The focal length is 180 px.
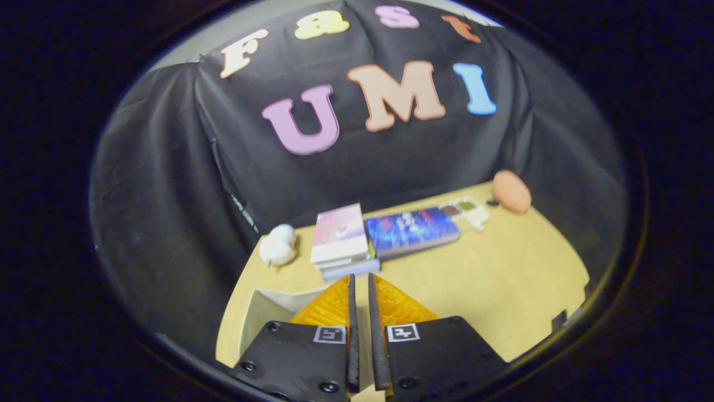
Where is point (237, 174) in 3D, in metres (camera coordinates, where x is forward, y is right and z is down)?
(0.721, -0.596, -0.188)

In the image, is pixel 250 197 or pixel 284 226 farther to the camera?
pixel 250 197

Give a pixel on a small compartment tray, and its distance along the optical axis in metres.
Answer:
(466,211), 0.568 metres

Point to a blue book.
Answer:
(410,230)

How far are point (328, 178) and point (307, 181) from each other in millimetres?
102

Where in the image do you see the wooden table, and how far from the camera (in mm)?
(502, 279), 310 mm

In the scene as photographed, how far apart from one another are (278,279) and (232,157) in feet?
2.17

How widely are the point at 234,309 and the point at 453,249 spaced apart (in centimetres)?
71.4

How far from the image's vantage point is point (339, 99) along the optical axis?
23.32 inches

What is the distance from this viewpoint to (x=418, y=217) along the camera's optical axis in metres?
0.56

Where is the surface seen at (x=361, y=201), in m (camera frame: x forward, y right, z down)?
(0.860, -0.001, -0.039)

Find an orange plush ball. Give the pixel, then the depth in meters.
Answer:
(511, 191), 0.479 meters

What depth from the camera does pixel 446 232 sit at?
1.542 ft

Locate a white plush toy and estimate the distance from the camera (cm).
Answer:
[278, 244], 54.0 cm

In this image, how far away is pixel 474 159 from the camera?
731 millimetres

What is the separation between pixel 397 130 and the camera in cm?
67.4

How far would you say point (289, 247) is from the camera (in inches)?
21.88

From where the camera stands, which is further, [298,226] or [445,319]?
[298,226]

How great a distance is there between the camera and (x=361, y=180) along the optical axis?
2.629ft

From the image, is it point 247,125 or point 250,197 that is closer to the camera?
point 247,125

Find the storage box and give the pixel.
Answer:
(268, 312)

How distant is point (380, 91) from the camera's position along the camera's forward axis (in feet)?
1.88

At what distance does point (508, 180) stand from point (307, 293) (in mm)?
735
